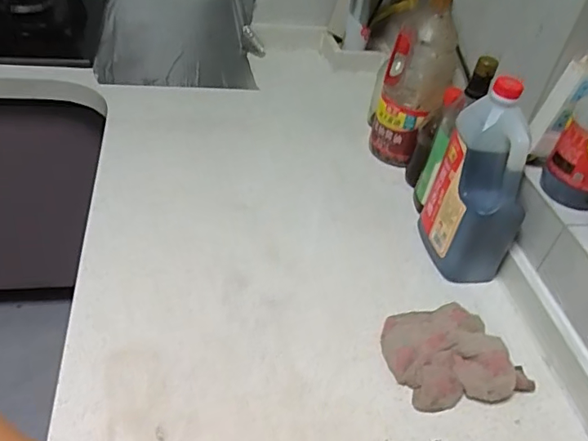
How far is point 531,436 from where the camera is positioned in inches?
23.84

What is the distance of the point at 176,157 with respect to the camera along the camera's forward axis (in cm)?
96.3

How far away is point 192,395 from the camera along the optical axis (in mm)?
573

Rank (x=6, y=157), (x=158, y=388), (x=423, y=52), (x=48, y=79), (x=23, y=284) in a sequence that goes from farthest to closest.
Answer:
(x=23, y=284) > (x=6, y=157) > (x=48, y=79) > (x=423, y=52) > (x=158, y=388)

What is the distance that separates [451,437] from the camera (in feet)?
1.924

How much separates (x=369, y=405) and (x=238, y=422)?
15.0cm

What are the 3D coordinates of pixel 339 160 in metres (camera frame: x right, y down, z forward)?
(0.085, -0.112, 0.993)

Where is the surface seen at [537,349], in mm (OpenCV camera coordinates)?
(325, 173, 711)

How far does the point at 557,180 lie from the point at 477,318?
0.218m

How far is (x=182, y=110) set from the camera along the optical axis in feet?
3.552

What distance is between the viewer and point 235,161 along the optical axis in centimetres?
96.5

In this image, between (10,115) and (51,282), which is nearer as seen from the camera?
(10,115)

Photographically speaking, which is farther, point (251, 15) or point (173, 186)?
point (251, 15)

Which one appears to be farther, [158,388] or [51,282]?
[51,282]

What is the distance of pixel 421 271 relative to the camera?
0.775 meters

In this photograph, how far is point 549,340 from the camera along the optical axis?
0.731 meters

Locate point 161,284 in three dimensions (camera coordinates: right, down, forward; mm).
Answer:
(-174, 84, 697)

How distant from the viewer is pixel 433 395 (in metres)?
0.615

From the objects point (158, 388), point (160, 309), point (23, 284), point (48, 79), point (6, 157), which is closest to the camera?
point (158, 388)

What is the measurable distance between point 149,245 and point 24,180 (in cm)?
75.2

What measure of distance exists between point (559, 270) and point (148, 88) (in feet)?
2.817

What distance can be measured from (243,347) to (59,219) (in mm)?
984

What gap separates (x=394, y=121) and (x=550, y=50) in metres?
0.283
